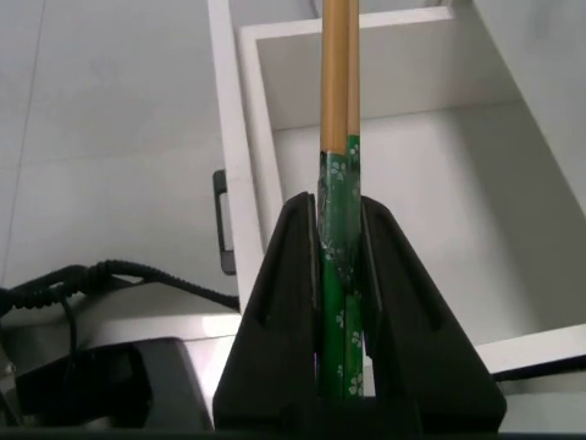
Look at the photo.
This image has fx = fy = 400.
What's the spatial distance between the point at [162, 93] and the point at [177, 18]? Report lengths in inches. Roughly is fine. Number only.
10
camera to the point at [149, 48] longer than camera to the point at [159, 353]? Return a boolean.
True
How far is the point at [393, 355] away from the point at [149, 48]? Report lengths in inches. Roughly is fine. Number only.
46
